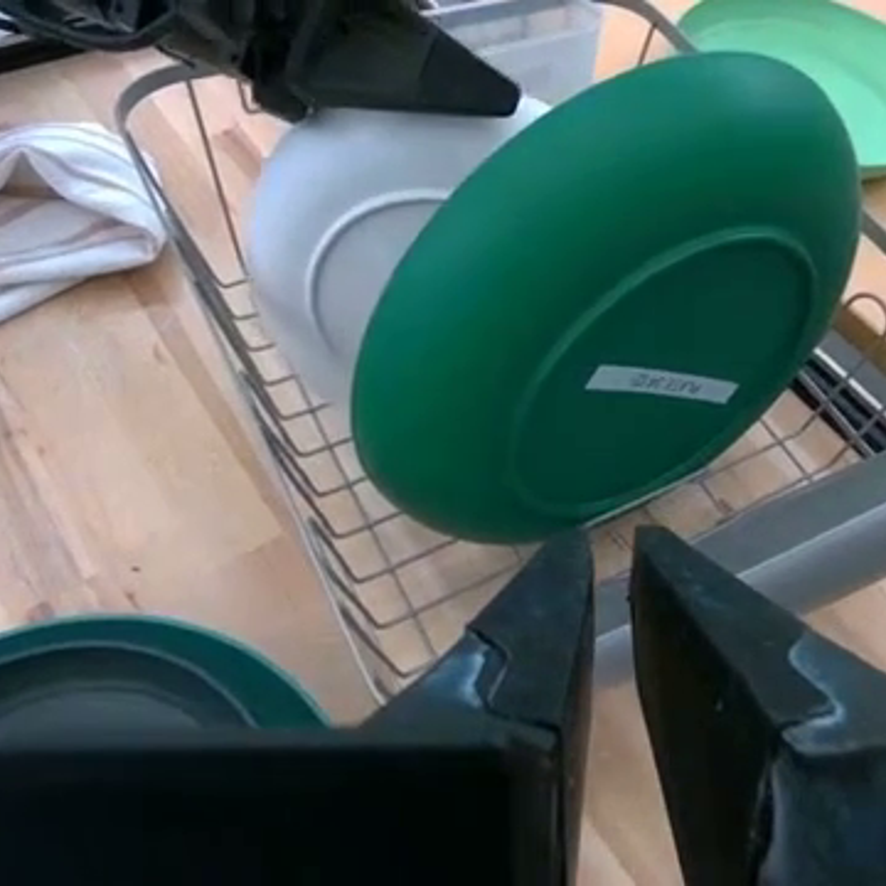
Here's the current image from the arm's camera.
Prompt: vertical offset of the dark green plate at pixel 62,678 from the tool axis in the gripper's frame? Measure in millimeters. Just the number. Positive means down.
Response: 160

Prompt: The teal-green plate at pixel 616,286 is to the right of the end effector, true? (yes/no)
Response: yes

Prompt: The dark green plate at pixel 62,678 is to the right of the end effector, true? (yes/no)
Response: no

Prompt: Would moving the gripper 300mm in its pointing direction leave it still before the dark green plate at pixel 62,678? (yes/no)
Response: no

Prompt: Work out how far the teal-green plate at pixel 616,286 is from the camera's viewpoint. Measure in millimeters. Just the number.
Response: 271

